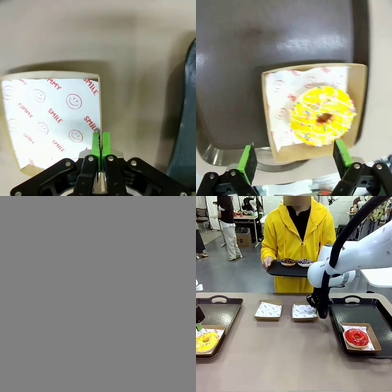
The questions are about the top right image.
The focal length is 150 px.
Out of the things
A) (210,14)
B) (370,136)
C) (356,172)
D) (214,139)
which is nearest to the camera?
(356,172)

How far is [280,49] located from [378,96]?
18.9 centimetres

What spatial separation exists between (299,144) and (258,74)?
12.9 centimetres

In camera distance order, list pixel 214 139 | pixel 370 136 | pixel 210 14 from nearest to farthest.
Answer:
pixel 210 14 < pixel 214 139 < pixel 370 136

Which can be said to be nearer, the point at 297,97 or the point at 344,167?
the point at 344,167

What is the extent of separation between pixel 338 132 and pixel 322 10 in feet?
0.571

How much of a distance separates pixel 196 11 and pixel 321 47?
0.618 feet

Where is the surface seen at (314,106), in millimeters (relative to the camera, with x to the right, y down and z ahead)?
(26, 11, 189)

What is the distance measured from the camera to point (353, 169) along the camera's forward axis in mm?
85

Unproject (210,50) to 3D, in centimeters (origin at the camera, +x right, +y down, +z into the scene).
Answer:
(-11.7, -6.6, 17.5)

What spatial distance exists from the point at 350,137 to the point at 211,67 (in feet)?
0.784

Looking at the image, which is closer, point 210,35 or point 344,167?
point 344,167

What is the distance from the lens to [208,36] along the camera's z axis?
168 millimetres

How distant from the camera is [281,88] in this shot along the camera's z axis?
18.2cm

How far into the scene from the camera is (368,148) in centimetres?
28.9

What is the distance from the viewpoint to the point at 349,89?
0.671ft

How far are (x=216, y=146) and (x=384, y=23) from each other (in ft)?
1.189

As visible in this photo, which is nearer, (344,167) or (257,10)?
(344,167)

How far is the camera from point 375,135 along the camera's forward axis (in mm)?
276

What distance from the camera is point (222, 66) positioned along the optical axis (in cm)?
18.6

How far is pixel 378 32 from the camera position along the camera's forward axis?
193 millimetres

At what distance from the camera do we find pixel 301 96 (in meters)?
0.187

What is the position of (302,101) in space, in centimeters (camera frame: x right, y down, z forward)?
(1.1, 0.5, 18.8)
